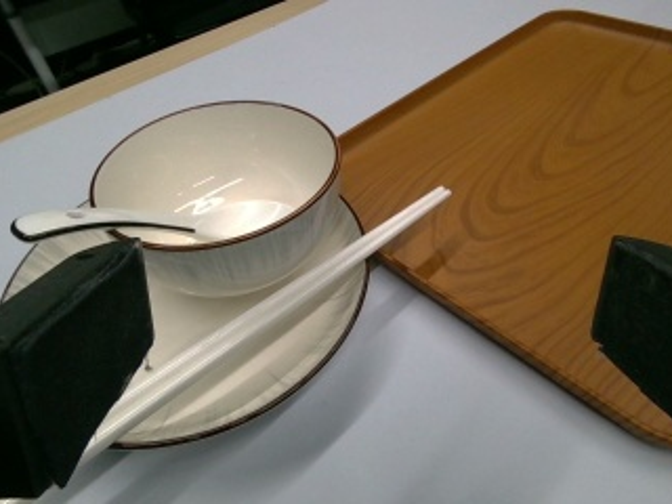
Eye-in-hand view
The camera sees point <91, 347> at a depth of 7.3 cm.
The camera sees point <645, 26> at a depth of 42.0 cm.
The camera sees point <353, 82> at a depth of 40.7 cm.
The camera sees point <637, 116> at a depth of 33.6 cm.
